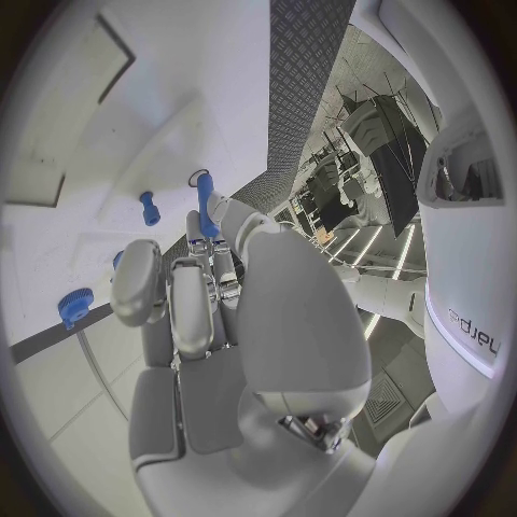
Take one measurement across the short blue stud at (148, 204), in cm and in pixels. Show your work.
Physical span: about 2.3 cm
Opposite edges: (145, 191), (153, 225)
Span in the image = sqrt((153 - 145)^2 + (225 - 191)^2) = 35 px
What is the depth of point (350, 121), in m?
1.048
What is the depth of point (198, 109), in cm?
6.6
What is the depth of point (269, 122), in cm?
11.8
